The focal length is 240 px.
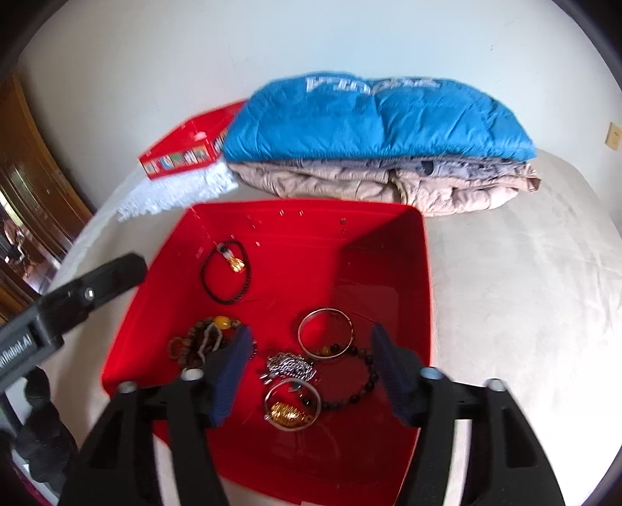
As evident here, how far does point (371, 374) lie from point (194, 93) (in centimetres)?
74.4

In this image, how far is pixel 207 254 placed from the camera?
284mm

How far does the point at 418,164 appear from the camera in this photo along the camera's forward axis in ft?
0.87

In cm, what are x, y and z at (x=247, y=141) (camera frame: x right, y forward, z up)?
(-9.3, 30.8, 18.0)

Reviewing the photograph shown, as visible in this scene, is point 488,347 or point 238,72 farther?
point 238,72

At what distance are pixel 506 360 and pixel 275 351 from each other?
0.709 feet

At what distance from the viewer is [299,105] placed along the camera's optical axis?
0.29 m

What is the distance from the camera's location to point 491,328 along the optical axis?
17.1 cm

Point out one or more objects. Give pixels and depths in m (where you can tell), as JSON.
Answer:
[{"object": "blue jacket", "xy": [373, 116], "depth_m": 0.254}, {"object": "red tray", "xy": [388, 233], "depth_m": 0.215}, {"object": "silver bangle", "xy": [325, 331]}, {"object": "black cord bracelet", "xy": [227, 274]}]

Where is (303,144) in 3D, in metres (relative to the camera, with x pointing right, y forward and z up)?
(-0.010, 0.284, 0.158)

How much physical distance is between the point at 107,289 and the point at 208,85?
64.2 cm

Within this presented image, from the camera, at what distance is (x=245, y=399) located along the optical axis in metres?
0.18

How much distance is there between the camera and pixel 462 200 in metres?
0.24

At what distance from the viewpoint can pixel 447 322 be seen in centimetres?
18.6

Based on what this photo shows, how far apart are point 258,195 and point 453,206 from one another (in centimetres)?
27.2

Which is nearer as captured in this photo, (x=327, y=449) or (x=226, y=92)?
(x=327, y=449)

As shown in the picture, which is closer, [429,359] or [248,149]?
[429,359]

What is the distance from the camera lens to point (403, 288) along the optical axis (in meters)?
0.21
